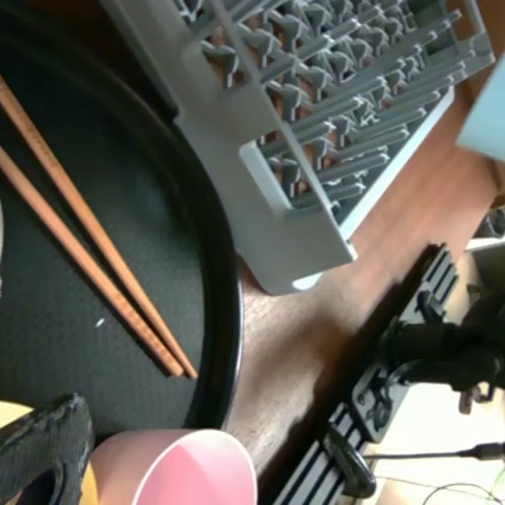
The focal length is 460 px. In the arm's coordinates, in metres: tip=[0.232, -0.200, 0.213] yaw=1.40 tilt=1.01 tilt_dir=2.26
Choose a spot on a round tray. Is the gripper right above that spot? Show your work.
Round tray: pixel (48, 345)
Where the gripper would land: (13, 379)
Error right in the picture ~ 0.015 m
Error up in the picture ~ 0.019 m
Picture right, in the arm's axes = (cos(yaw), sin(yaw)) = (cos(1.40), sin(1.40)) = (0.170, 0.985)
Picture up, in the arm's axes = (-sin(yaw), cos(yaw)) = (-0.985, 0.170)
Move = error right * picture right + error up * picture up = 0.015 * (0.170, 0.985) + 0.019 * (-0.985, 0.170) = (-0.016, 0.018) m
Goal = tip + move = (0.232, -0.200) + (-0.016, 0.018) = (0.216, -0.182) m
Distance to move = sqrt((-0.016)**2 + 0.018**2) = 0.024 m
Lined up (within 0.02 m)? 0.024 >= 0.02, so no
